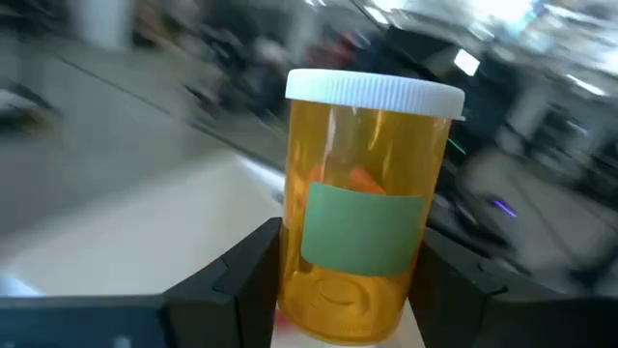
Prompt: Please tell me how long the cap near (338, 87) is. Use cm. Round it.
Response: 4 centimeters

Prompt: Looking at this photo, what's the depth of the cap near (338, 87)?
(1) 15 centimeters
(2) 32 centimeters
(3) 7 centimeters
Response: (3) 7 centimeters

